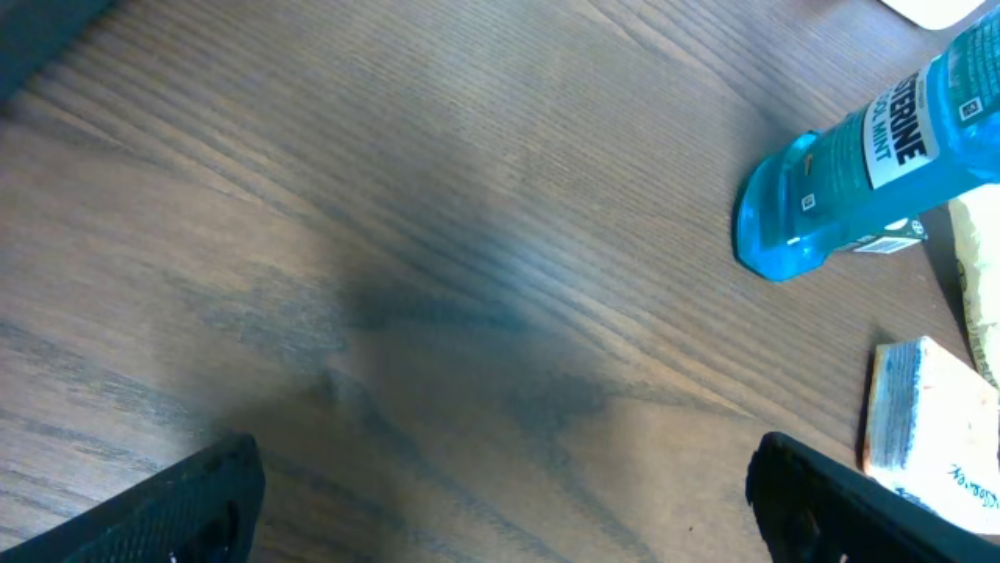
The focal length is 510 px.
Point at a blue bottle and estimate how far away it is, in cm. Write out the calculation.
Pixel: (860, 174)
Opposite edges: (855, 113), (919, 211)
Apparent size = √((919 − 855)² + (211 − 113)²) = 117 px
Real size ≈ 4.7 cm
Depth = focal length × real size ÷ apparent size = 510 × 4.7 ÷ 117 = 20.5 cm
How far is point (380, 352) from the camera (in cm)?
17.6
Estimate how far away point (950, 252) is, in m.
0.32
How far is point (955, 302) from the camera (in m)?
0.30
